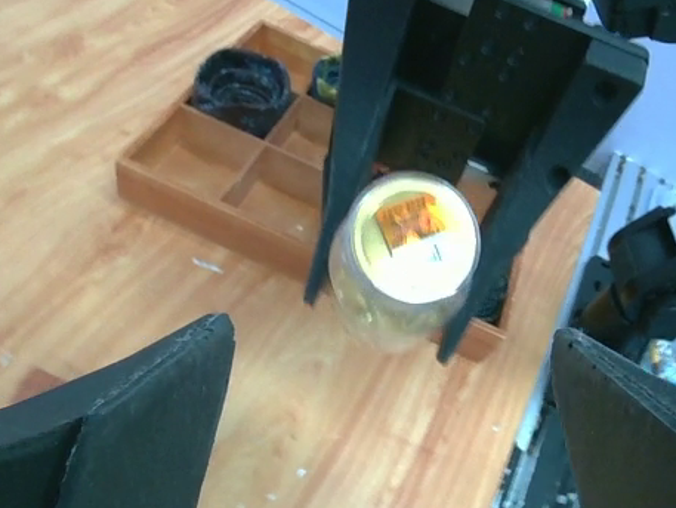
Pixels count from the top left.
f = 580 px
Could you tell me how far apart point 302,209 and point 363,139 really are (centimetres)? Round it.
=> 35 cm
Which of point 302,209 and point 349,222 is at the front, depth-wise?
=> point 349,222
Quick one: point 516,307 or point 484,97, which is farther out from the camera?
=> point 516,307
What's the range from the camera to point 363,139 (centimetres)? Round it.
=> 21 cm
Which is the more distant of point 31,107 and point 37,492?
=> point 31,107
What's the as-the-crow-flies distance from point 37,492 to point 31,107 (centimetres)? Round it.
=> 56 cm
